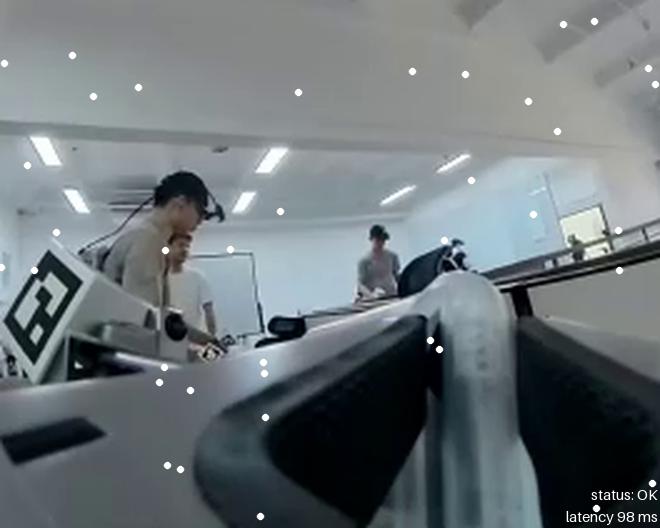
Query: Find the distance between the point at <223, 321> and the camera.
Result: around 402 centimetres
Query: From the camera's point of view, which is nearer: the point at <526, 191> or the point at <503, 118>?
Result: the point at <503, 118>
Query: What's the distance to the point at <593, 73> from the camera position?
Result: around 397 centimetres
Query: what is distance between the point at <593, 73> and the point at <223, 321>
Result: around 564 centimetres
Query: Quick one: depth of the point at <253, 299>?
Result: around 417 centimetres
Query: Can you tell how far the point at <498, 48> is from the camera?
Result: around 334 centimetres
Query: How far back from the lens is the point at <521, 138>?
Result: around 337 centimetres
